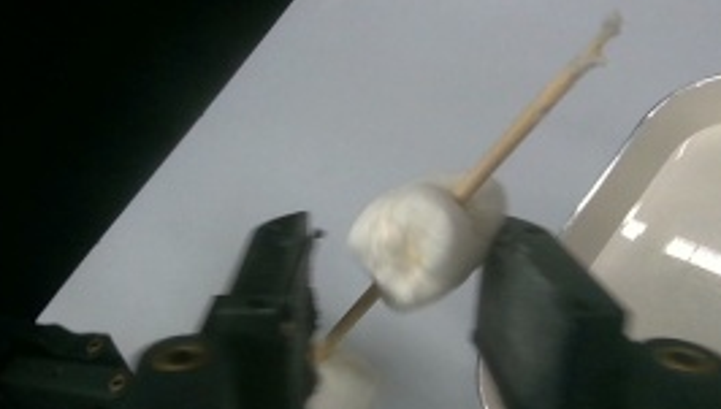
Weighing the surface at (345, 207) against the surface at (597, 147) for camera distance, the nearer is the surface at (597, 147).
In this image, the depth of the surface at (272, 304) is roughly 80 millimeters.
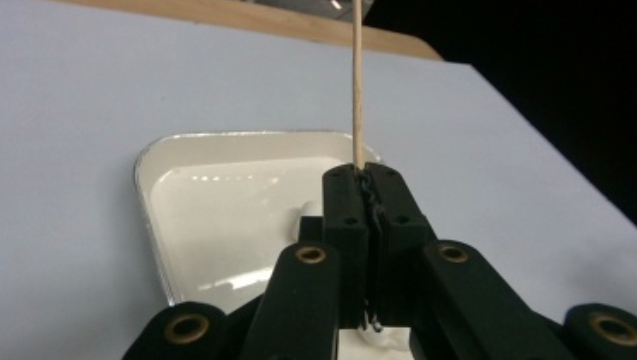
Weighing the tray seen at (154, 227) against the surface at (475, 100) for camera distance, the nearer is the tray seen at (154, 227).
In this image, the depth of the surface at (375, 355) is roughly 171 millimeters.
